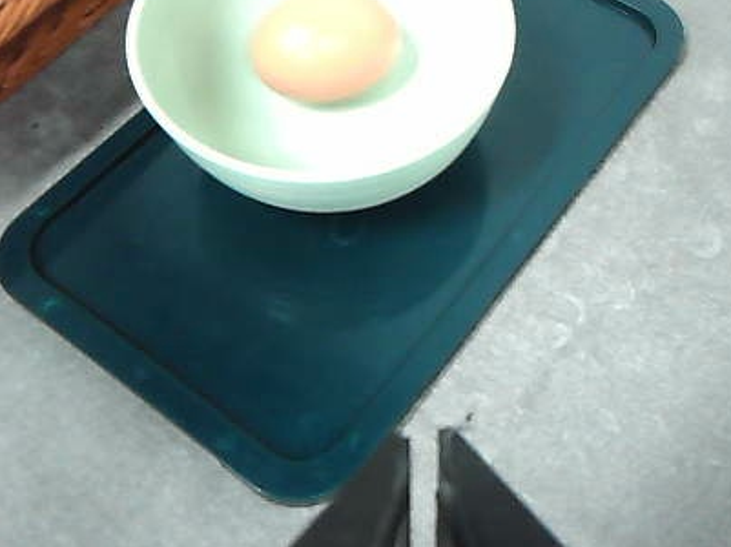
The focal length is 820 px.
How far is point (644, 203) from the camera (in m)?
0.328
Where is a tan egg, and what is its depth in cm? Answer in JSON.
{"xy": [323, 48], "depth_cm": 31.0}
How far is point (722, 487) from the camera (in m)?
0.276
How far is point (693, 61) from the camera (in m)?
0.363
